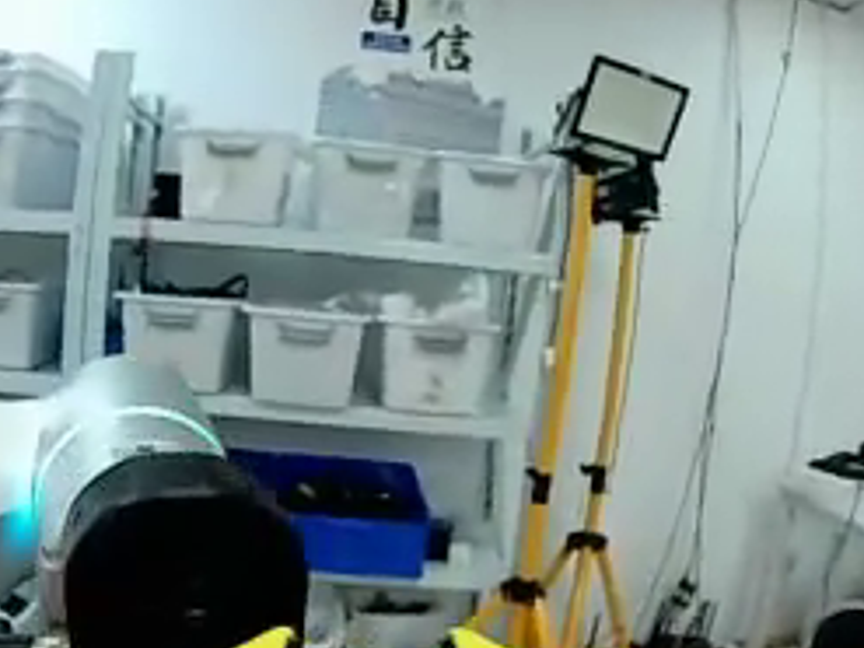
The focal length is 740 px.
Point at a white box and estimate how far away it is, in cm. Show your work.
Pixel: (176, 331)
Edges: (127, 338), (229, 346)
Apparent size = √((229 − 127)² + (346 − 338)²) = 102 px
Actual size ≈ 25.1 cm
Depth = focal length × actual size / apparent size = 740 × 25.1 / 102 = 182.1 cm
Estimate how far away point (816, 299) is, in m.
2.476
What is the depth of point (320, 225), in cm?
179.2
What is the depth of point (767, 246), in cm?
243.3
